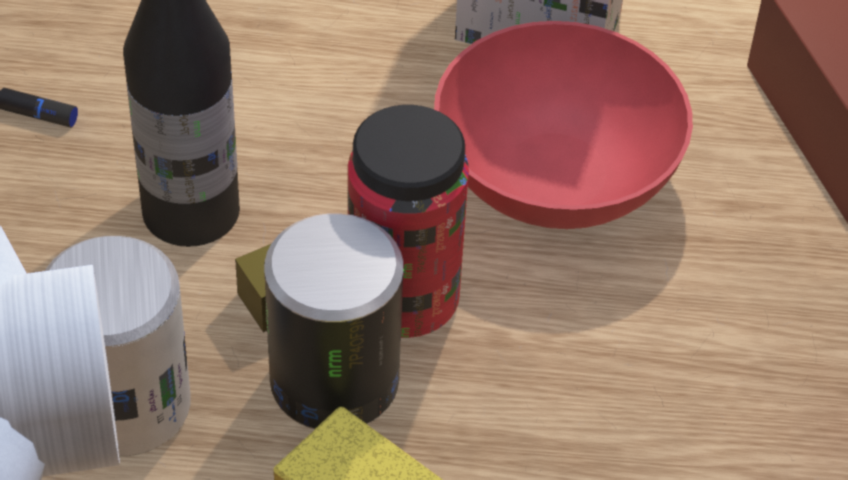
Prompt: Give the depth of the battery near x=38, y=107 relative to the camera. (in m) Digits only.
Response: 1.26

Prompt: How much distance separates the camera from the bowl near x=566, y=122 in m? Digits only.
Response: 1.28

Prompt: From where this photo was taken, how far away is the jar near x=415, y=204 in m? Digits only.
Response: 1.08

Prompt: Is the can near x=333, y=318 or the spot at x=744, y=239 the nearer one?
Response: can near x=333, y=318

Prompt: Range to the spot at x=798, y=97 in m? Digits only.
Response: 1.26

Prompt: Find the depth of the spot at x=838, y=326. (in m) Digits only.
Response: 1.19

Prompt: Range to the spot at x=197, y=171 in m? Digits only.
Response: 1.16

